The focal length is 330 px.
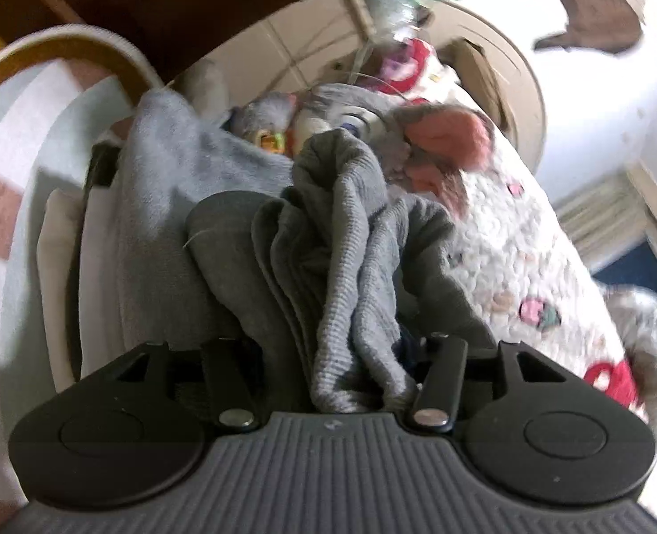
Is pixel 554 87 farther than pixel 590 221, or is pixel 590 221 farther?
pixel 590 221

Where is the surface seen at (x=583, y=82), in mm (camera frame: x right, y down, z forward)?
(1348, -944, 1146)

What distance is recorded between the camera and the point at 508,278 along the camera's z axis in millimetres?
530

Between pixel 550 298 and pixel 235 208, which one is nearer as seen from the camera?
pixel 235 208

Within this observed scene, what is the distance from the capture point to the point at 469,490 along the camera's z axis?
0.042 meters

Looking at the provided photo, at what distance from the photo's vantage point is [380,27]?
506mm

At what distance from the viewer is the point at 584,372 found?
43.6cm

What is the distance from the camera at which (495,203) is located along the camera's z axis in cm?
61.4

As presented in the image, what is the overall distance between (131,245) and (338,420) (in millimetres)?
125

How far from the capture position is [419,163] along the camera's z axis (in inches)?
18.57

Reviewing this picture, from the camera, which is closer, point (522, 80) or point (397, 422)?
point (397, 422)

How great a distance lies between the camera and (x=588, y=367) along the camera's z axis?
44.0 centimetres

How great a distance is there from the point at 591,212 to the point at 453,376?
277.5 cm

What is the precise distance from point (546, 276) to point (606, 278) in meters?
2.167

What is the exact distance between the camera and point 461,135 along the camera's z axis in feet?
1.341

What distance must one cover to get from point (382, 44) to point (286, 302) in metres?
0.627

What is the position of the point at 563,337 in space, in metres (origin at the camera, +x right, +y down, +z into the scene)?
(0.416, 0.133, 0.473)

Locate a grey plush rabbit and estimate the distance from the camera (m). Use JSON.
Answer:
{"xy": [363, 117], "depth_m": 0.461}

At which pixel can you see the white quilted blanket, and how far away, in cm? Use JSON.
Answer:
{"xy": [527, 254], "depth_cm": 54.7}
